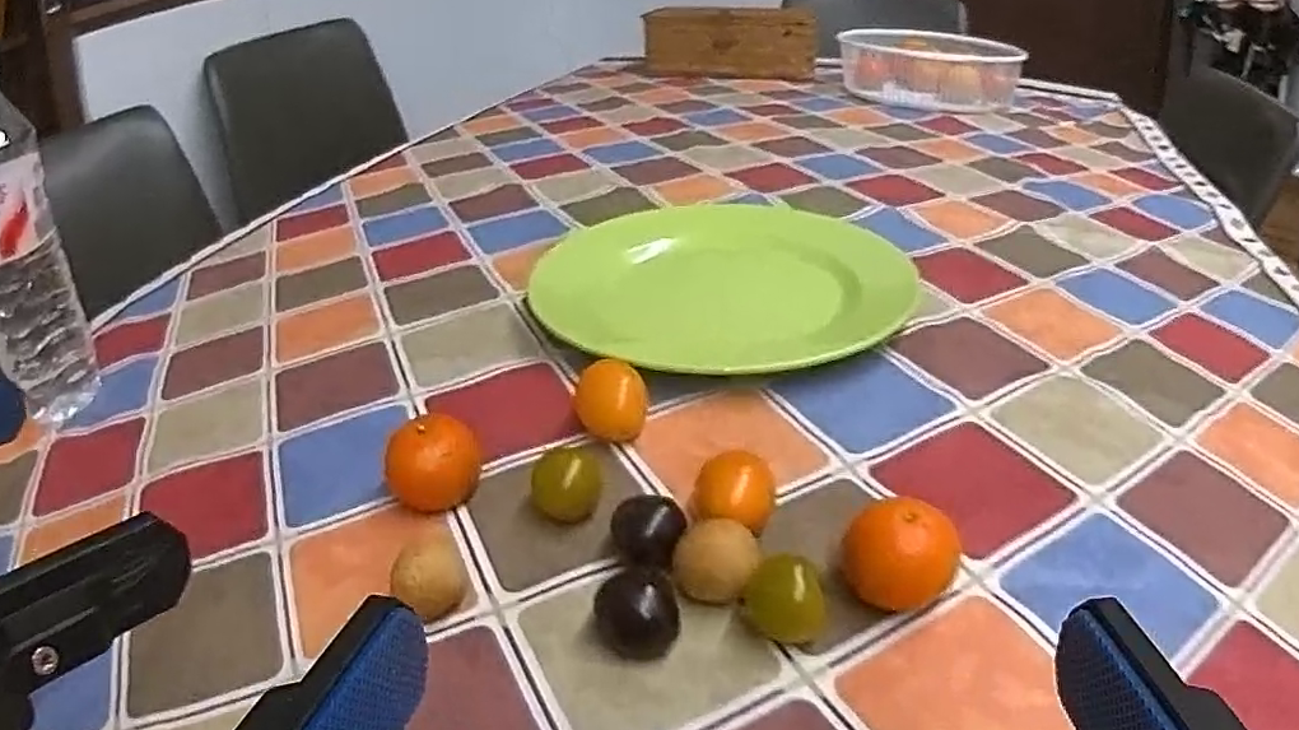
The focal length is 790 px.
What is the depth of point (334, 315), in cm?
44.4
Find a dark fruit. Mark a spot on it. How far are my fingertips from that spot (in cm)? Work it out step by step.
Where the fingertips would meet: pixel (748, 585), depth ≈ 12.9 cm
Dark fruit: pixel (637, 612), depth ≈ 23.3 cm
Forward = object depth - fingertip depth = 23.3 - 12.9 = 10.4 cm
Right of the fingertips ≈ -3.3 cm
Down from the fingertips ≈ 3.8 cm
Total distance = sqrt(forward^2 + right^2 + down^2) = sqrt(10.4^2 + (-3.3)^2 + 3.8^2) = 11.6 cm
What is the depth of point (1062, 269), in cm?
50.7
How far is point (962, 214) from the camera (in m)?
0.60
